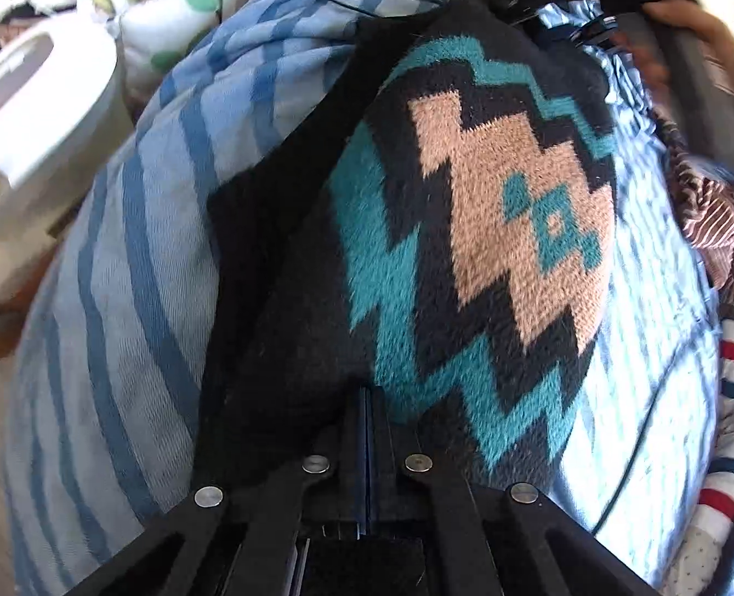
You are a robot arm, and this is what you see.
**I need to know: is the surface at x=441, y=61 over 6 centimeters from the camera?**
Yes

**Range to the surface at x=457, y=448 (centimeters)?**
~11.4 centimeters

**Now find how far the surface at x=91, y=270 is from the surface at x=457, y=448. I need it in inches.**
~6.9 inches

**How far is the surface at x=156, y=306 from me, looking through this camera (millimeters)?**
~116 millimeters

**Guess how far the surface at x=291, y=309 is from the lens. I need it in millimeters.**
~109 millimeters

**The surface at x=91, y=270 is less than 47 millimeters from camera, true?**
No

